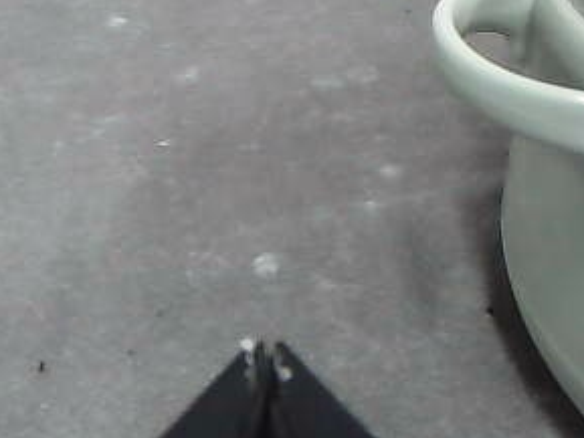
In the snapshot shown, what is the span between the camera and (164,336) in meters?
0.310

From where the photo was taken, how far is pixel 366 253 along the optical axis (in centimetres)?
34.0

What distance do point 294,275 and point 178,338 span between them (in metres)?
0.049

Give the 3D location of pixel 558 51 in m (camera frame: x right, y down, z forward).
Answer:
(0.061, -0.039, 0.212)

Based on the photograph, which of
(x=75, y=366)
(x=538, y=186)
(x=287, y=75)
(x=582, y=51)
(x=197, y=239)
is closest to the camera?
(x=582, y=51)

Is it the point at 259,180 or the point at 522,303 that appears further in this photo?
the point at 259,180

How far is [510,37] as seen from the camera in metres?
0.238

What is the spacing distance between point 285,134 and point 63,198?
0.334 feet

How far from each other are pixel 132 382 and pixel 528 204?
0.135m

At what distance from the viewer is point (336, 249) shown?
0.343m

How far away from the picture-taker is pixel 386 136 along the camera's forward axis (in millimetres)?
403

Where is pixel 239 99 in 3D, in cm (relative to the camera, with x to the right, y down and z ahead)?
(-2.5, -5.7, 43.7)

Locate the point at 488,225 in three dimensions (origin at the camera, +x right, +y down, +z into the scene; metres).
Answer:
(0.074, 0.002, 0.349)

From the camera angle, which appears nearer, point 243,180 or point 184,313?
point 184,313

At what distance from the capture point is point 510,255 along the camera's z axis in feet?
0.924

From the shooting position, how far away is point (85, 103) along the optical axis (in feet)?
1.445

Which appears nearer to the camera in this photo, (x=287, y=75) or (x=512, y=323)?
(x=512, y=323)

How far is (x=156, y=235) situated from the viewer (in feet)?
1.164

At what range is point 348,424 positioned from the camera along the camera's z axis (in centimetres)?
10.5

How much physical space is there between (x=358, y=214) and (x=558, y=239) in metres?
0.128

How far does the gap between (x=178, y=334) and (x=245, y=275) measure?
0.036 m

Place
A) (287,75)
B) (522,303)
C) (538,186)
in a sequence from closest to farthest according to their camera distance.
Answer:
(538,186) → (522,303) → (287,75)

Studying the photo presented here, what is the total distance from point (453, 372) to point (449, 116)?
157 mm
